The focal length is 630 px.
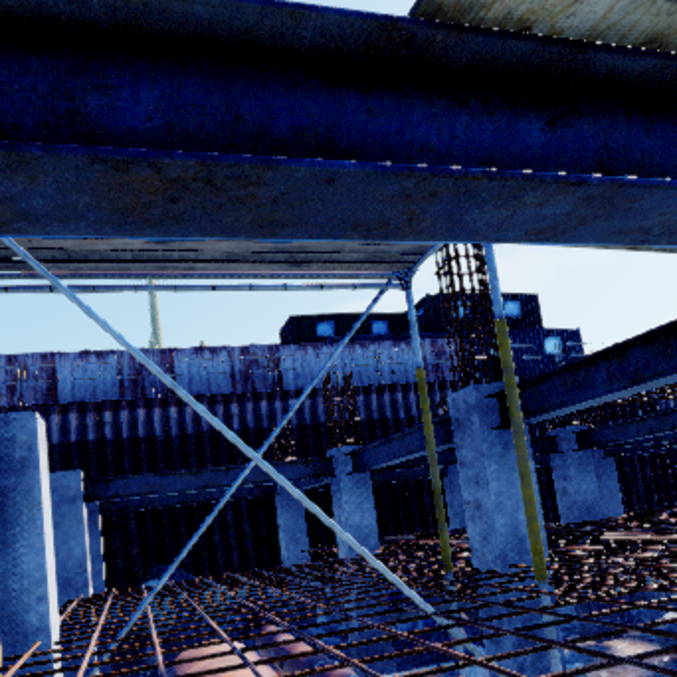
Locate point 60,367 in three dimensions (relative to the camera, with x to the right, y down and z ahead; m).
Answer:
(-9.69, 1.14, 21.98)

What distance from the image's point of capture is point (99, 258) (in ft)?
18.2

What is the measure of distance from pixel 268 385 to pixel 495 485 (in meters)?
17.9

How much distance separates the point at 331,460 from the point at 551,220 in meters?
10.3

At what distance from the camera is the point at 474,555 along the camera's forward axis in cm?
694

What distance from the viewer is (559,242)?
1.92 m

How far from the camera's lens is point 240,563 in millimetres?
19522

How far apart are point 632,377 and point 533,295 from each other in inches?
1108

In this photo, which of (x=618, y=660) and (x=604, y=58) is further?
(x=618, y=660)

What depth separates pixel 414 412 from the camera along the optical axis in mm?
22874

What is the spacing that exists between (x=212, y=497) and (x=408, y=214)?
15.0m

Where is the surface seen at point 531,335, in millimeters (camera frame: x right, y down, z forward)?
(8515, 101, 28517)

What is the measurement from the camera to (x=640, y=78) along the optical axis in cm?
185

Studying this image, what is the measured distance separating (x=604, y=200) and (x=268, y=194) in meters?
0.86

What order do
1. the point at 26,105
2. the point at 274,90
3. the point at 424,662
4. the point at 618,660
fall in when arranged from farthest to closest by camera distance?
the point at 424,662 > the point at 618,660 > the point at 274,90 > the point at 26,105

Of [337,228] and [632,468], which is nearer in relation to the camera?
[337,228]

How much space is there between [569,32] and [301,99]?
67cm

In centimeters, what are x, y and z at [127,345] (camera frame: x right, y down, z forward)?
(-136, 7, 409)

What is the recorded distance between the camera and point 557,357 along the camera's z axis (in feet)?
85.0

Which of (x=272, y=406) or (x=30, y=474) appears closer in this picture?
(x=30, y=474)

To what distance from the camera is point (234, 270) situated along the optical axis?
6.09 metres

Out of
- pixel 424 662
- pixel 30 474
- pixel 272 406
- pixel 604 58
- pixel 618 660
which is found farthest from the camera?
pixel 272 406

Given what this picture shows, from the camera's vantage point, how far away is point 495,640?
21.3 ft
